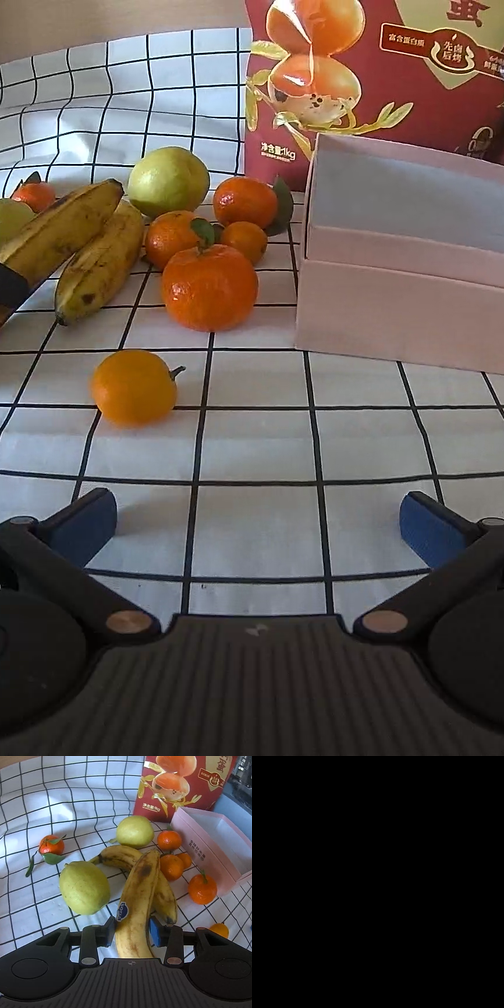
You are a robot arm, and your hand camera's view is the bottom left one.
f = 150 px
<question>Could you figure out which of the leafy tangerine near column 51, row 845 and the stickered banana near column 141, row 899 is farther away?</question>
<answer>leafy tangerine</answer>
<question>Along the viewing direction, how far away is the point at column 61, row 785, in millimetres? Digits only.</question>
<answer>221</answer>
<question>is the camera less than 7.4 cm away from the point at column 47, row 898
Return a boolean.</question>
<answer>False</answer>
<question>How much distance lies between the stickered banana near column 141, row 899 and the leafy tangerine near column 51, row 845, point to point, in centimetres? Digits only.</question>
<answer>16.2</answer>
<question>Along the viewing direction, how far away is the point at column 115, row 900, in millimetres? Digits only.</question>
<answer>199</answer>
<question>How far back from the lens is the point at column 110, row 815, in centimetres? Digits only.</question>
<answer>29.2</answer>
